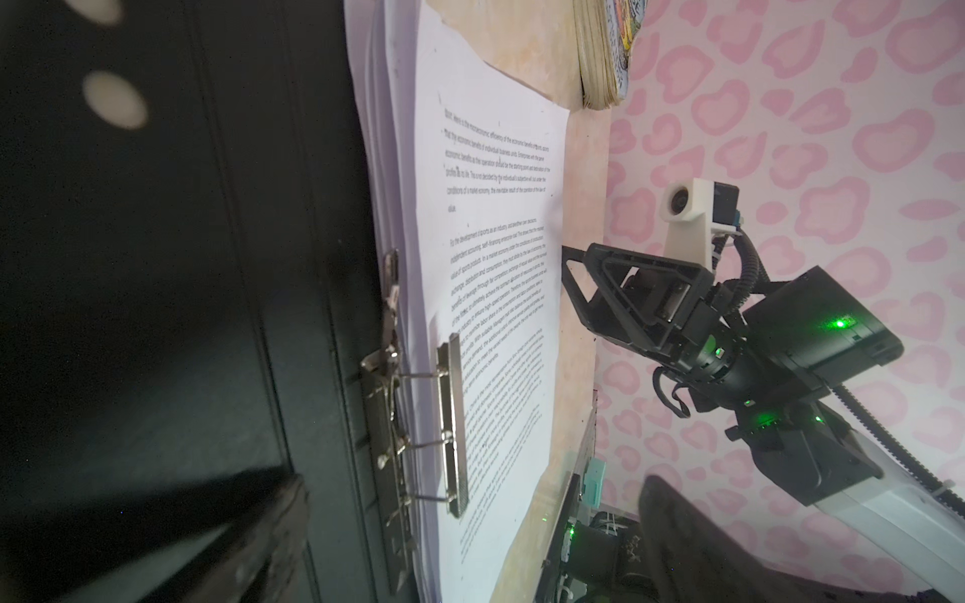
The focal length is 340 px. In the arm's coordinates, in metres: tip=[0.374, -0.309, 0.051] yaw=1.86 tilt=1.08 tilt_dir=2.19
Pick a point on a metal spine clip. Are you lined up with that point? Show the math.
Metal spine clip: at (383, 375)
Going straight down, the gripper lands at: (352, 449)
Offset right in the picture ≈ 0.012 m
Offset up in the picture ≈ 0.022 m
Picture right, in the arm's axes = (cos(yaw), sin(yaw)) = (cos(1.86), sin(1.86)) = (-0.285, 0.958)
Picture up, in the arm's axes = (-sin(yaw), cos(yaw)) = (-0.958, -0.285)
Move = offset right * picture right + offset up * picture up = 0.012 * (-0.285, 0.958) + 0.022 * (-0.958, -0.285) = (-0.024, 0.005) m
Goal = tip + move = (0.374, -0.309) + (-0.024, 0.005) = (0.350, -0.304) m
Distance to move = sqrt((-0.024)^2 + 0.005^2) = 0.025 m
Lined up (within 0.02 m)? 0.025 >= 0.02, so no
